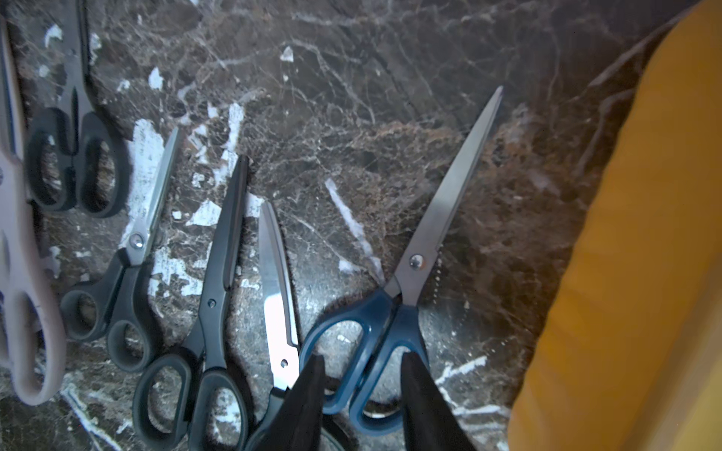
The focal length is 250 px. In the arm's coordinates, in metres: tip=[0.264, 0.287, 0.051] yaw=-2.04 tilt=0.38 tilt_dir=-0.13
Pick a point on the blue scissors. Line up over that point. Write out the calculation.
Blue scissors: pixel (387, 321)
Going straight down, the gripper lands at: (368, 329)
Offset right in the picture ≈ 0.009 m
Offset up in the picture ≈ 0.002 m
Picture right, in the arm's axes = (cos(yaw), sin(yaw)) = (cos(-2.04), sin(-2.04)) = (-0.452, -0.892)
Picture up, in the arm's axes = (-sin(yaw), cos(yaw)) = (0.892, -0.452)
Move = offset right * picture right + offset up * picture up = 0.009 * (-0.452, -0.892) + 0.002 * (0.892, -0.452) = (-0.002, -0.009) m
Target = tip + move = (0.264, 0.287) + (-0.002, -0.009) = (0.262, 0.278) m
Distance to move = sqrt((-0.002)^2 + (-0.009)^2) = 0.009 m
Lined up already (within 0.02 m)? 0.009 < 0.02, so yes
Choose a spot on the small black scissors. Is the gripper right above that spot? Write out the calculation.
Small black scissors: pixel (119, 296)
Going straight down, the gripper lands at: (368, 329)
Offset right in the picture ≈ -0.141 m
Offset up in the picture ≈ 0.007 m
Picture right, in the arm's axes = (cos(yaw), sin(yaw)) = (cos(-2.04), sin(-2.04)) = (-0.452, -0.892)
Picture up, in the arm's axes = (-sin(yaw), cos(yaw)) = (0.892, -0.452)
Move = offset right * picture right + offset up * picture up = -0.141 * (-0.452, -0.892) + 0.007 * (0.892, -0.452) = (0.070, 0.123) m
Target = tip + move = (0.264, 0.287) + (0.070, 0.123) = (0.334, 0.410) m
Distance to move = sqrt(0.070^2 + 0.123^2) = 0.142 m
Lined up (within 0.02 m)? 0.142 >= 0.02, so no
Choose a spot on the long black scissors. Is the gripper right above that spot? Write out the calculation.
Long black scissors: pixel (76, 126)
Going straight down, the gripper lands at: (368, 329)
Offset right in the picture ≈ -0.159 m
Offset up in the picture ≈ 0.094 m
Picture right, in the arm's axes = (cos(yaw), sin(yaw)) = (cos(-2.04), sin(-2.04)) = (-0.452, -0.892)
Picture up, in the arm's axes = (-sin(yaw), cos(yaw)) = (0.892, -0.452)
Move = offset right * picture right + offset up * picture up = -0.159 * (-0.452, -0.892) + 0.094 * (0.892, -0.452) = (0.156, 0.099) m
Target = tip + move = (0.264, 0.287) + (0.156, 0.099) = (0.420, 0.386) m
Distance to move = sqrt(0.156^2 + 0.099^2) = 0.185 m
Lined up (within 0.02 m)? 0.185 >= 0.02, so no
